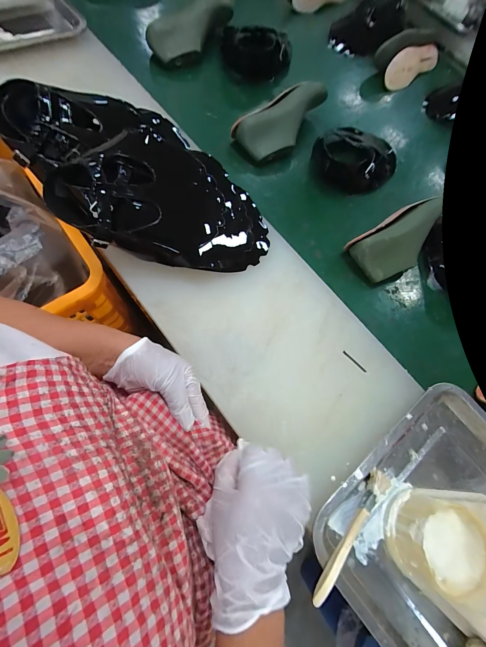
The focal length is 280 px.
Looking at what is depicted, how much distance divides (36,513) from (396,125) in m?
0.979

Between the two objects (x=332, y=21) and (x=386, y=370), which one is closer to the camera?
(x=386, y=370)

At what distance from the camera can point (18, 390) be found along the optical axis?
18.6 centimetres

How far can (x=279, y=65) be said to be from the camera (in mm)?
678

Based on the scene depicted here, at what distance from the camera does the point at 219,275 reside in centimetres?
42.0

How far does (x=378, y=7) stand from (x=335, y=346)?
988mm

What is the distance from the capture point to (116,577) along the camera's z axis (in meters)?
0.164

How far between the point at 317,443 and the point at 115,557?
25.8 cm

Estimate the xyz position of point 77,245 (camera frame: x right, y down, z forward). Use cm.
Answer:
(-26.1, -12.4, 44.4)

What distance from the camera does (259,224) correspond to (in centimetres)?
45.4

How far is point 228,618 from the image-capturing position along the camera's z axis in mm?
218

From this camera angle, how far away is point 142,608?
163 millimetres

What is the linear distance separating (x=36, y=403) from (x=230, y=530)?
0.185 meters

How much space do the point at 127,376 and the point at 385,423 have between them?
32.9cm

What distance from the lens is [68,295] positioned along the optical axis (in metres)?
0.432

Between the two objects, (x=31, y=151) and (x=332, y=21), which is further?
(x=332, y=21)

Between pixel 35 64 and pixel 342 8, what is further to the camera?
pixel 342 8

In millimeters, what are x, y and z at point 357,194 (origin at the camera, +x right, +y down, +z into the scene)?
(239, -270, 588)

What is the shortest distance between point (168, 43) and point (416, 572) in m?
1.055

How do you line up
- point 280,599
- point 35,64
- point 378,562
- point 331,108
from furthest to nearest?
point 331,108, point 35,64, point 378,562, point 280,599

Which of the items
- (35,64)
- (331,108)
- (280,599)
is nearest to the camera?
(280,599)

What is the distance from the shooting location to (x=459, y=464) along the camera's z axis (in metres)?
0.377

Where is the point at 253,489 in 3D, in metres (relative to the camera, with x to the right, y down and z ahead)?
(0.009, 0.148, 0.253)
